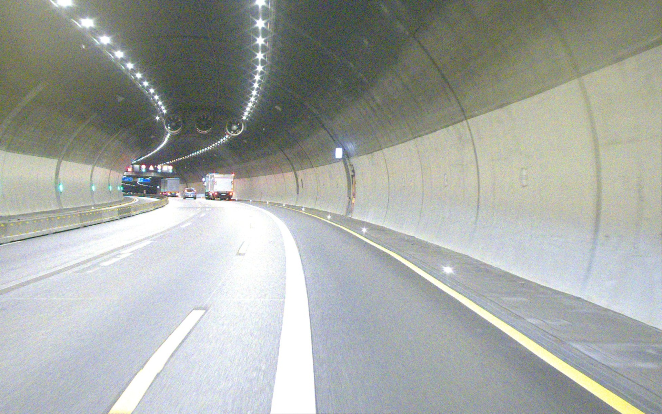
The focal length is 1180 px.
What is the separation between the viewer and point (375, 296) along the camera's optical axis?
1640cm

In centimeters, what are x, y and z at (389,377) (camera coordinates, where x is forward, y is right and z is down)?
(961, 49, 141)

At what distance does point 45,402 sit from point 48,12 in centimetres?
3288

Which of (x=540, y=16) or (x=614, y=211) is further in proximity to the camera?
(x=540, y=16)

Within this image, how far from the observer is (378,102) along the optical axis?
4206cm

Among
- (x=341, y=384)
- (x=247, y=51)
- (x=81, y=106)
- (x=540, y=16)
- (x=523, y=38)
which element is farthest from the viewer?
(x=81, y=106)

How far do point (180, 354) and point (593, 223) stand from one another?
7999mm

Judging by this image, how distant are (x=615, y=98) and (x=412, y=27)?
11.7 meters

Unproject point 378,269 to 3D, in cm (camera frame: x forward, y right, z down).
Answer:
(2178, 92, 122)

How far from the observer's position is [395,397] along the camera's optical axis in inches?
341

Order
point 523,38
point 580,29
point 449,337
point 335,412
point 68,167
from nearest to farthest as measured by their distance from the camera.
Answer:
point 335,412, point 449,337, point 580,29, point 523,38, point 68,167

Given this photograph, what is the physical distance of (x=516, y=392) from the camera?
8.83 meters

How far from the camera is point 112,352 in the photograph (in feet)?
35.5

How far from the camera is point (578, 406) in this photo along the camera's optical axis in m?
8.40

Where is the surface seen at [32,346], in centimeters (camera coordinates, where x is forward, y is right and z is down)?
(1127, -282, 136)

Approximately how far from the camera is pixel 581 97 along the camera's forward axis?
16622 mm

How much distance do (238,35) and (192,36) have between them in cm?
424

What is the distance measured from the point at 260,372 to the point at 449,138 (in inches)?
853

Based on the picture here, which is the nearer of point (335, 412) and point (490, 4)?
point (335, 412)

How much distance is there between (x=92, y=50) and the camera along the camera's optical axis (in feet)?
165

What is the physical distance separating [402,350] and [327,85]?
40696 mm

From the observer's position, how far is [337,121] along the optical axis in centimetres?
6037
